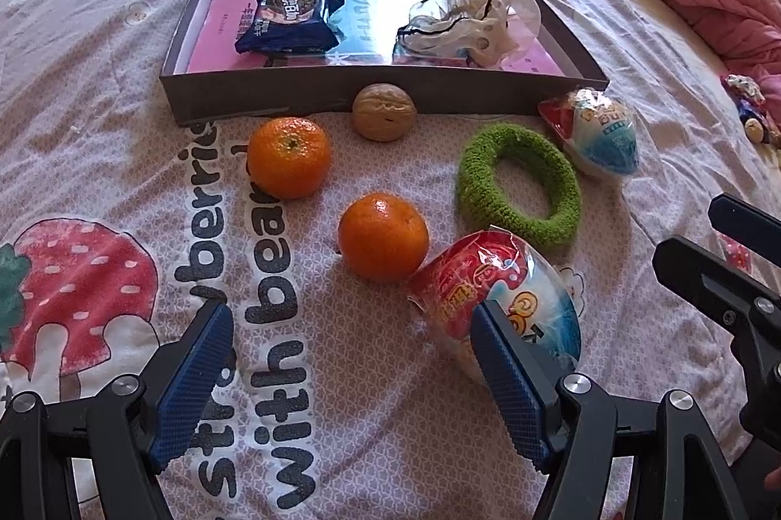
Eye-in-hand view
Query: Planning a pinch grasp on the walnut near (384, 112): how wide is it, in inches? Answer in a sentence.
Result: A gripper closing on the walnut near (384, 112) needs an opening of about 1.4in.
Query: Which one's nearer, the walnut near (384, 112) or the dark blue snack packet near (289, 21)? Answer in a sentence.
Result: Comparing the walnut near (384, 112) and the dark blue snack packet near (289, 21), the smaller distance from the camera belongs to the walnut.
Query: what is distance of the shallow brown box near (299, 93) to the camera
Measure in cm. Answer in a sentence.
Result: From the viewpoint of this photo, the shallow brown box near (299, 93) is 21.1cm away.
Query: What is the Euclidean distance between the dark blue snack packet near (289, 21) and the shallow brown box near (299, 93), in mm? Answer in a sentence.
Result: The distance from the dark blue snack packet near (289, 21) to the shallow brown box near (299, 93) is 63mm.
